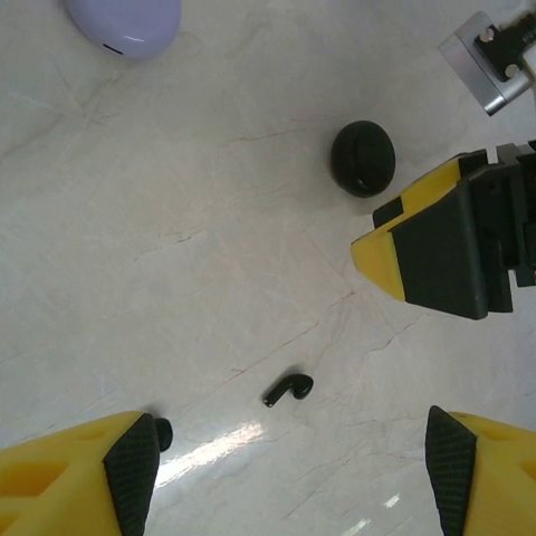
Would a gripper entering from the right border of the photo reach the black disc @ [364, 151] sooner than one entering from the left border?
yes
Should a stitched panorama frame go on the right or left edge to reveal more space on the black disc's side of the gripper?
right
